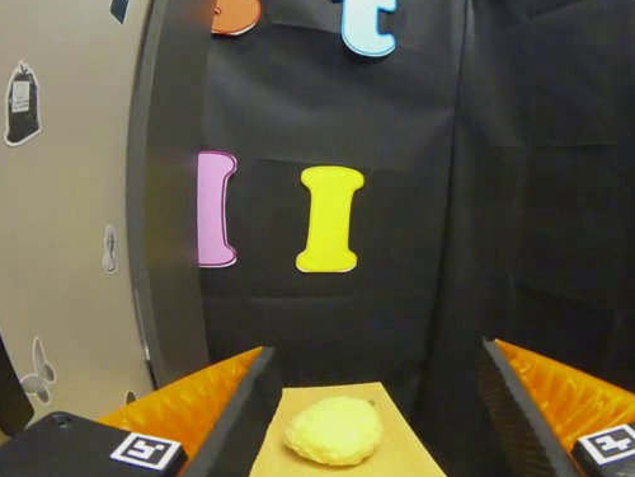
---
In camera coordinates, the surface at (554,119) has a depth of 68.5 cm.
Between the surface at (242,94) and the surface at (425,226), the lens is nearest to the surface at (242,94).
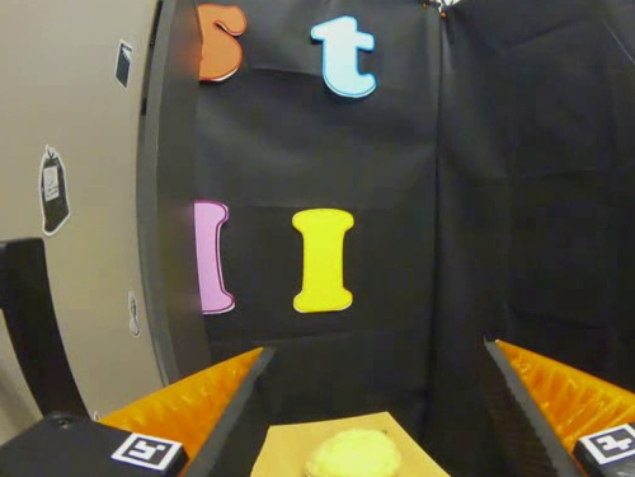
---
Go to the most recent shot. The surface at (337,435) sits 70.6 cm from the camera.
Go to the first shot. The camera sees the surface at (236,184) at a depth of 94.5 cm.
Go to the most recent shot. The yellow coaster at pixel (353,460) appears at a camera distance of 60.9 cm.
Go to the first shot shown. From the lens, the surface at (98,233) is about 31.0 cm away.
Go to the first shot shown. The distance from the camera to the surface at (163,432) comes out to 9.4 cm.
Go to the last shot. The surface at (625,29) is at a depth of 49.2 cm.
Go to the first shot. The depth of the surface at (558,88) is 66.7 cm.
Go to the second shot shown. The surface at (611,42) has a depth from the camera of 52.9 cm.
